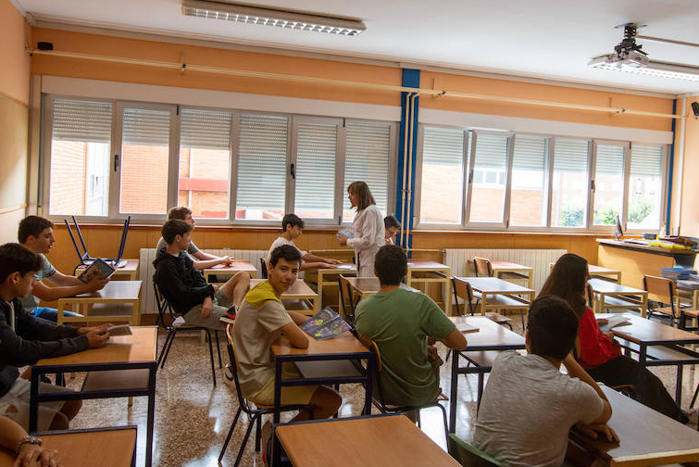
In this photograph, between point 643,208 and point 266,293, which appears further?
point 643,208

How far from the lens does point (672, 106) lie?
8.05 meters

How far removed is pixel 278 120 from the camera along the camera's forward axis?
657 cm

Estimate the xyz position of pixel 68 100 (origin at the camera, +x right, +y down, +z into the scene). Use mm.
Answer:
(-2852, -1373, 5972)

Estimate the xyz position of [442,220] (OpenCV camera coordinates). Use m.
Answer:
(1.19, -0.18, 7.38)

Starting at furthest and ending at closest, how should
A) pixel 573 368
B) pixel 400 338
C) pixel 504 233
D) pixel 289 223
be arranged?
pixel 504 233 > pixel 289 223 > pixel 400 338 > pixel 573 368

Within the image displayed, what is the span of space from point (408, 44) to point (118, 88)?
121 inches

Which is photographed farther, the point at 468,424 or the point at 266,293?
the point at 468,424

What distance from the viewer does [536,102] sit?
24.4 feet

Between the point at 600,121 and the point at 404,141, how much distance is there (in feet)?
9.73

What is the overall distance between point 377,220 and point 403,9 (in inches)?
75.3

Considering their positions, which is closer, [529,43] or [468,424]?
[468,424]

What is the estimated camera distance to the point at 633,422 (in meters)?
2.17

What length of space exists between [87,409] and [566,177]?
639 cm

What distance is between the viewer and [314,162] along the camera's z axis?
6751 mm

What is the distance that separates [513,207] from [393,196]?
5.73 ft

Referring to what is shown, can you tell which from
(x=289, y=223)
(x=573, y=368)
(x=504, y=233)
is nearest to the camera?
(x=573, y=368)

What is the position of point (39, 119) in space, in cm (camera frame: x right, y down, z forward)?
(-307, -114, 584)

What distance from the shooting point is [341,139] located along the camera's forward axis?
6813 millimetres

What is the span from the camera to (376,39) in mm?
5966

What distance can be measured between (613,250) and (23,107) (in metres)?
7.06

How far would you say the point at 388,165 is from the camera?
278 inches

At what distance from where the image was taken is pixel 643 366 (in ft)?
10.3
